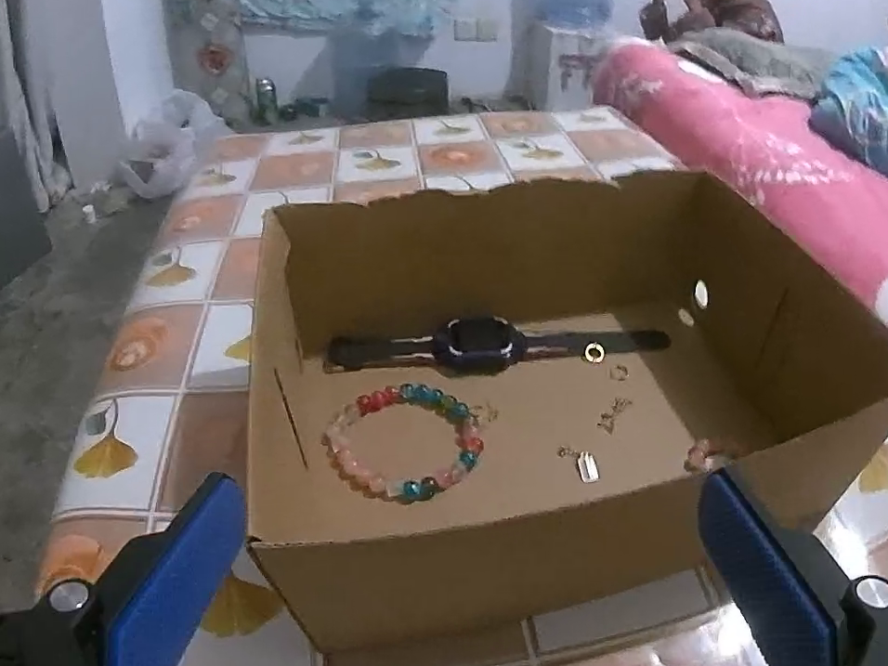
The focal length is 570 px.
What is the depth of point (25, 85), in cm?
128.1
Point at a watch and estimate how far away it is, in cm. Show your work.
Pixel: (471, 344)
Opposite edges: (330, 345), (669, 345)
Size in the image = 669 - 330 = 339 px
Physical size ~ 23.8 cm
Distance from the camera = focal length * physical size / size in the image = 570 * 23.8 / 339 = 40.0 cm
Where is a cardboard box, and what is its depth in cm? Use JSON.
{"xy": [786, 369], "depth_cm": 31.7}
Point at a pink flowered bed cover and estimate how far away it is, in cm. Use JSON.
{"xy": [868, 230], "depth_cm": 48.2}
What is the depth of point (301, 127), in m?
2.02
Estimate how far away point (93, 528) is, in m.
0.26
